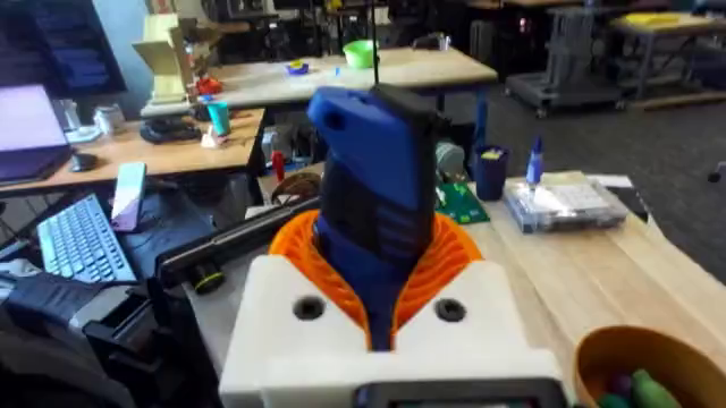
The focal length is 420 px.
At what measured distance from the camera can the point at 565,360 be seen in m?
0.526
